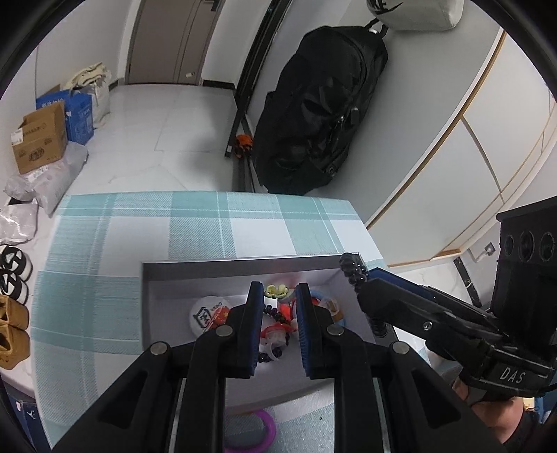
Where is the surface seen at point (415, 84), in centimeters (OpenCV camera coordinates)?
(25.6, -28.6, 26.1)

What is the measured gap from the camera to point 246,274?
0.526 feet

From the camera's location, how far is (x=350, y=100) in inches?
12.23

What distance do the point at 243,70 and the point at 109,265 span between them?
2159 millimetres

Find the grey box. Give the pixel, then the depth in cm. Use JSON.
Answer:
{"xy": [243, 270], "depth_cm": 15.5}

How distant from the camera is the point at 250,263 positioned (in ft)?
0.493

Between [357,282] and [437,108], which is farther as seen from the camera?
[437,108]

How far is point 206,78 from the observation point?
5.476ft

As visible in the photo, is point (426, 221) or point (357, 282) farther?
point (426, 221)

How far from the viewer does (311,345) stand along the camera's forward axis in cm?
7.0

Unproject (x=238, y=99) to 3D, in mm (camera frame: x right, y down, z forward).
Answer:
(-342, -1212, 1582)

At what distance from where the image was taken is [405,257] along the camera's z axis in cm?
74.4

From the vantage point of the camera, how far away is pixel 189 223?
22.0 centimetres

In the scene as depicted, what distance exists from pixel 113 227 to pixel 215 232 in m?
0.117

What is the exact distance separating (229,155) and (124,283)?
38.50 inches

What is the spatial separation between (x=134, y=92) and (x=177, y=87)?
1.446 feet

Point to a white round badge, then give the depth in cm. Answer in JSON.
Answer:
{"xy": [205, 313], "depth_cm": 16.0}

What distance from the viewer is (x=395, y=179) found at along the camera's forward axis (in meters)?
0.348

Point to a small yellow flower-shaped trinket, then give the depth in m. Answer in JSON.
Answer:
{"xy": [274, 290], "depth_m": 0.187}

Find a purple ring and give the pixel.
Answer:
(268, 425)

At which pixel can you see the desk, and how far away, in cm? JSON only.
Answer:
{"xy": [195, 227], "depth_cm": 22.0}

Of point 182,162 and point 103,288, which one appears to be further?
point 182,162
